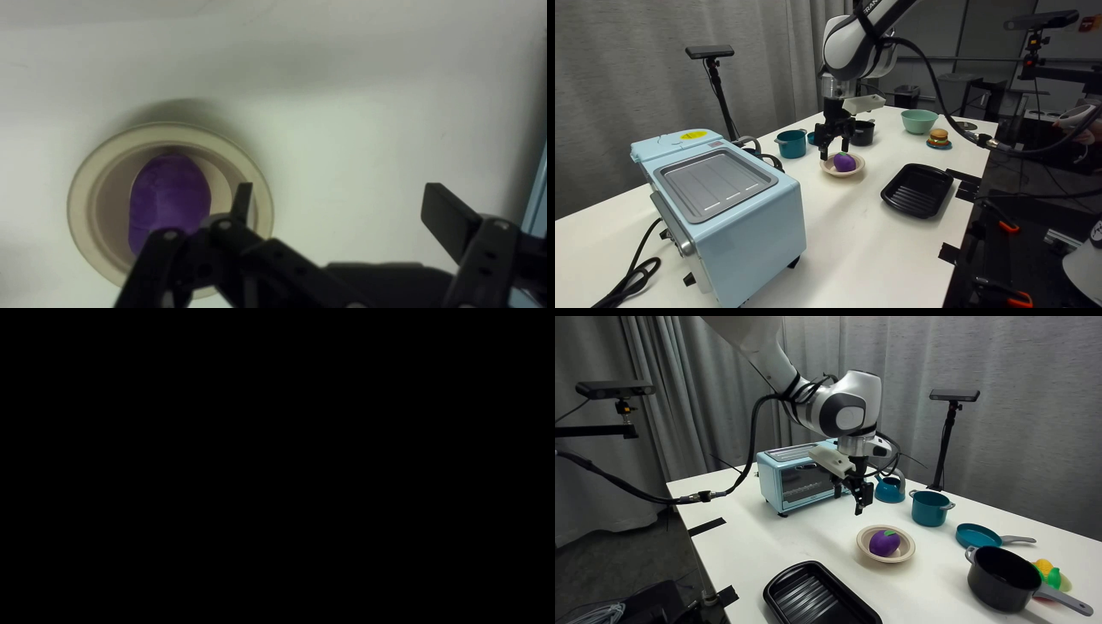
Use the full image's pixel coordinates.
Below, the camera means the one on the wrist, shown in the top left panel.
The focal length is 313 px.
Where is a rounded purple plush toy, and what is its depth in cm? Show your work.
Location: (168, 197)
Opposite edges: (130, 213), (206, 181)
Size in the image = sqrt((206 - 130)^2 + (213 - 181)^2) = 82 px
Real size ≈ 6.1 cm
Depth = focal length * real size / size in the image = 313 * 6.1 / 82 = 23.3 cm
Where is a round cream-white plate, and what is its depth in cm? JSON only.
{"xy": [80, 200], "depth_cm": 23.9}
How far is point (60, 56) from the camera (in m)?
0.236
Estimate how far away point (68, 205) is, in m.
0.241
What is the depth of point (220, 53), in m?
0.250
